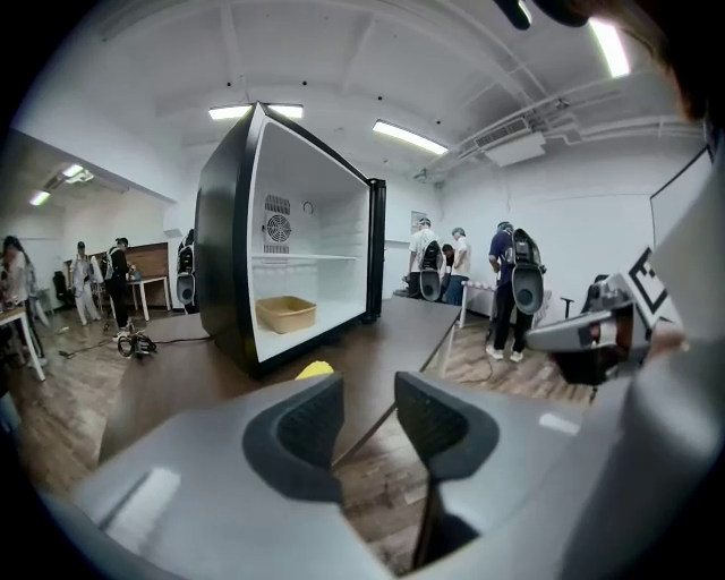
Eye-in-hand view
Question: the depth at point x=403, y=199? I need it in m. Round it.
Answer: 3.8 m

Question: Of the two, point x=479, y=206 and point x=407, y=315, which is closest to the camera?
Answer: Point x=407, y=315

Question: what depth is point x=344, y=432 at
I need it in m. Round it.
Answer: 0.2 m

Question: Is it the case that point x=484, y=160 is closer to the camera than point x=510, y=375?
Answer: Nope

